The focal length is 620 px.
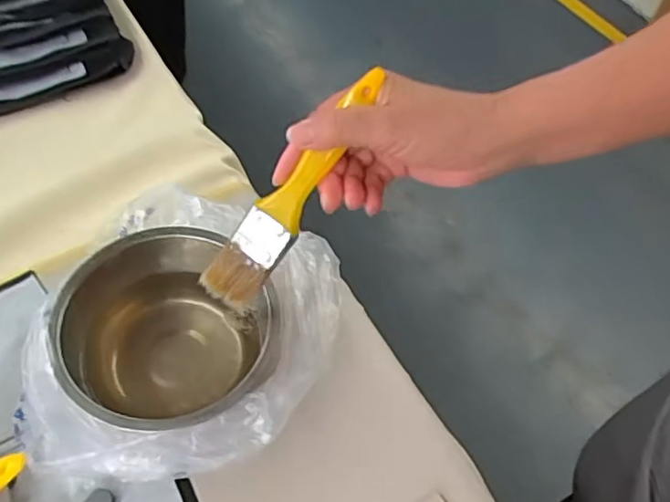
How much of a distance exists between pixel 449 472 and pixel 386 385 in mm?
78

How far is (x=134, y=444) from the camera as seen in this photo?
38.0 centimetres

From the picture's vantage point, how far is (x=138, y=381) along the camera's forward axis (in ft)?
1.492

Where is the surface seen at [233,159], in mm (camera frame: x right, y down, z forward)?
(-98, -88, 594)

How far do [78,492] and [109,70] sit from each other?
411mm

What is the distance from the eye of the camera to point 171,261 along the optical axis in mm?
475

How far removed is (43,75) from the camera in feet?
2.053

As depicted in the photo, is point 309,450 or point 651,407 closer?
point 309,450

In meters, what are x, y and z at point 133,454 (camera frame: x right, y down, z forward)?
(-0.125, 0.126, 0.384)

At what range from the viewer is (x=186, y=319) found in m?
0.482

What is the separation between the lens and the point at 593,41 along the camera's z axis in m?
2.315

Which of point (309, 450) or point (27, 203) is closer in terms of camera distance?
point (309, 450)

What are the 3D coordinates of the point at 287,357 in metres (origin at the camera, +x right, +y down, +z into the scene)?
(-0.033, 0.075, 0.436)

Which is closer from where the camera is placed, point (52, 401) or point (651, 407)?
point (52, 401)

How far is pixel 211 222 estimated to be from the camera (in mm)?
474

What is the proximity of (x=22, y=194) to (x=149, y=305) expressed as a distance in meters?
0.188

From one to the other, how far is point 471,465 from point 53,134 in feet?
1.554

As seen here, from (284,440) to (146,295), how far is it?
15.2 centimetres

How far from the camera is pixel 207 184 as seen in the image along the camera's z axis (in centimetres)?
57.9

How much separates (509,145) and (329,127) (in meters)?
0.109

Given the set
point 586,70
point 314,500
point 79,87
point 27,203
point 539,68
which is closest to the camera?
point 586,70

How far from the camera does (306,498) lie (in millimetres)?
423

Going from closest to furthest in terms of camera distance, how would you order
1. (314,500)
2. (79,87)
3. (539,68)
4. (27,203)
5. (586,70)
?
1. (586,70)
2. (314,500)
3. (27,203)
4. (79,87)
5. (539,68)
